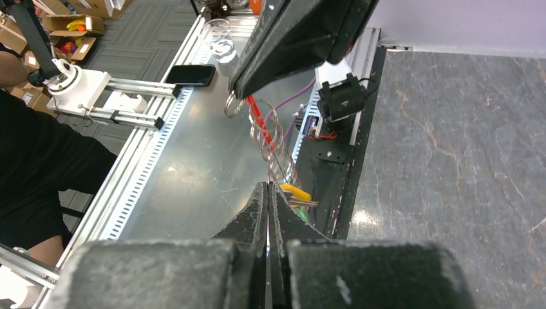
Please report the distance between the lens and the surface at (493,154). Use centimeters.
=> Roughly 54.2 centimeters from the viewpoint.
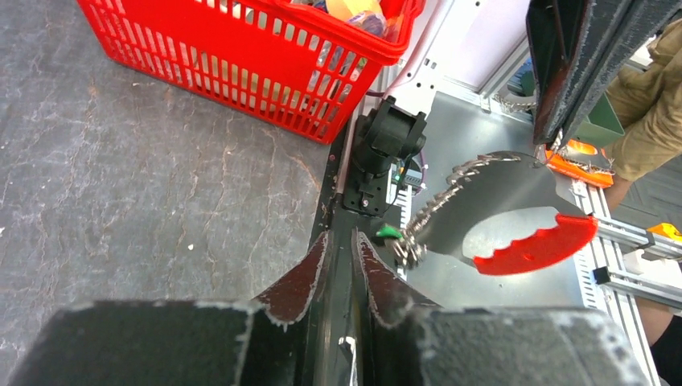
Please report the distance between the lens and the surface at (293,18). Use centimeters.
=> Roughly 38.0 centimeters from the viewpoint.
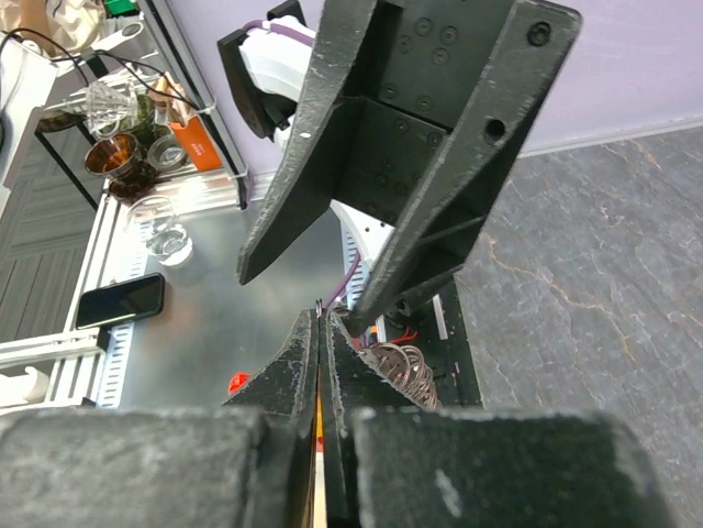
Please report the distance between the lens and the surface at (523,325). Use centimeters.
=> Roughly 62.6 centimeters from the viewpoint.
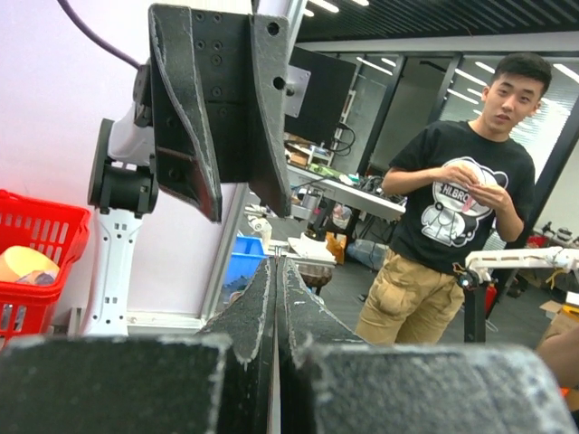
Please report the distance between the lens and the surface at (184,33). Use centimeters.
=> Roughly 20.5 centimeters from the viewpoint.
